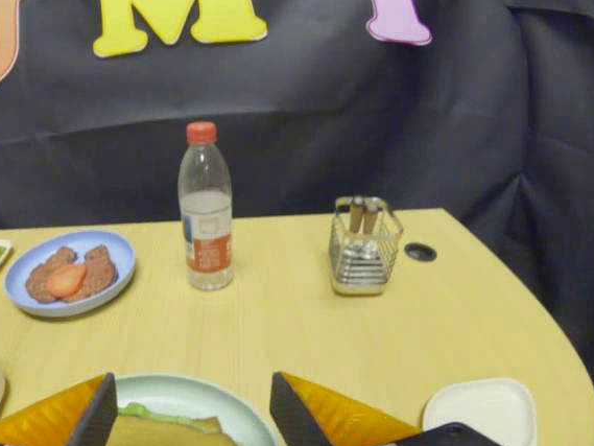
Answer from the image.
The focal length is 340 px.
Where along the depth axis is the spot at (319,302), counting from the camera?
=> It's about 42.1cm away.
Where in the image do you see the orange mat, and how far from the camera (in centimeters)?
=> I'd need a view that shows the orange mat, and this one doesn't.
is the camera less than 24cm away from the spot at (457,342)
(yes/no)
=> No
